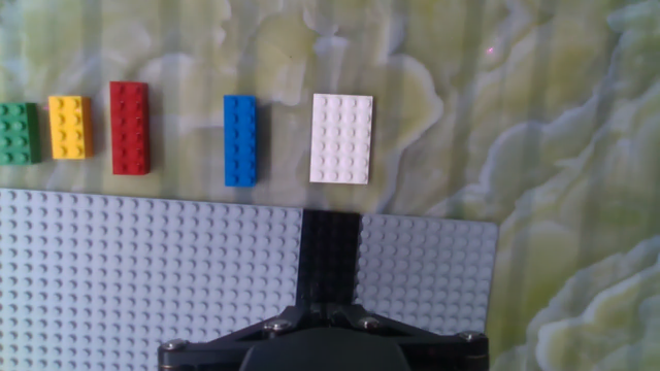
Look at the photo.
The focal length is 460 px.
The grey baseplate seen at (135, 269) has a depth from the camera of 260 mm.
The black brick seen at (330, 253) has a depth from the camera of 263 mm.
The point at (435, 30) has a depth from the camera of 251 mm.
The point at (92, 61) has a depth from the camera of 243 mm.
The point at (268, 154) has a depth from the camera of 256 mm.
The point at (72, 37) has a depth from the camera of 241 mm.
